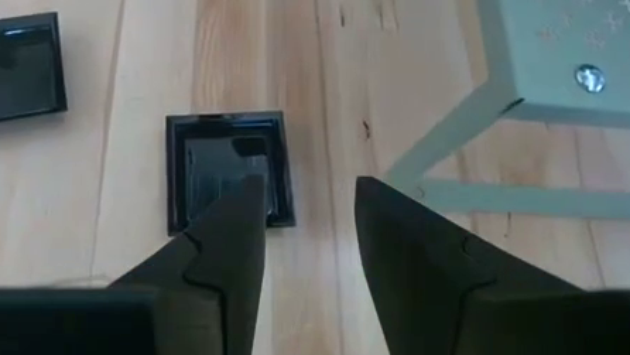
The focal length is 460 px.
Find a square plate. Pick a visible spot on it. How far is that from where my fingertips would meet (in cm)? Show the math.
Where the fingertips would meet: at (312, 194), depth ≈ 10.9 cm
Square plate: at (229, 164), depth ≈ 24.2 cm
Forward = object depth - fingertip depth = 24.2 - 10.9 = 13.3 cm
Right of the fingertips ≈ -3.0 cm
Down from the fingertips ≈ 0.7 cm
Total distance = √(forward² + right² + down²) = √(13.3² + (-3.0)² + 0.7²) = 13.7 cm
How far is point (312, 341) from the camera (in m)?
0.220
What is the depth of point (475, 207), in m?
0.258
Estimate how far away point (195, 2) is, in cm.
29.0
